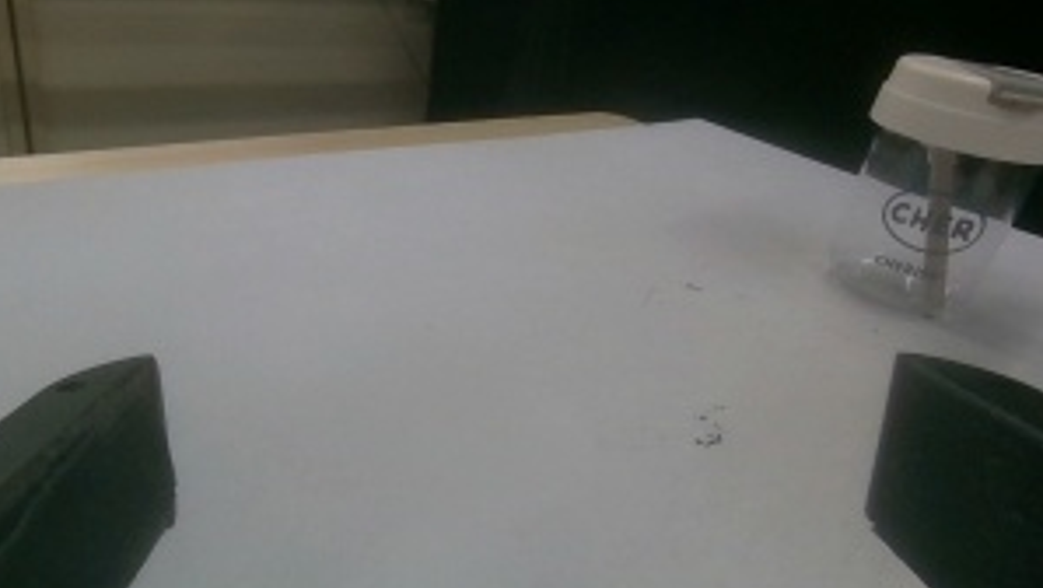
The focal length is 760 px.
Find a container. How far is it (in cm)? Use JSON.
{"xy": [978, 120], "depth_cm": 32.6}
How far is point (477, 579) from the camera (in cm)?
20.0
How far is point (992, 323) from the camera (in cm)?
38.7
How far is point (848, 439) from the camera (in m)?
0.280
